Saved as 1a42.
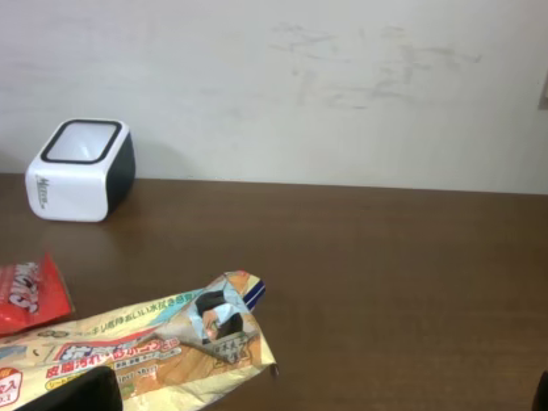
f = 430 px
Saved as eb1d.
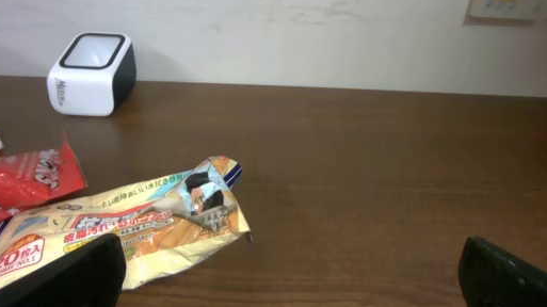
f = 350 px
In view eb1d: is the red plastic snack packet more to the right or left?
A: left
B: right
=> A: left
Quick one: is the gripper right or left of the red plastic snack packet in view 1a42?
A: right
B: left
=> A: right
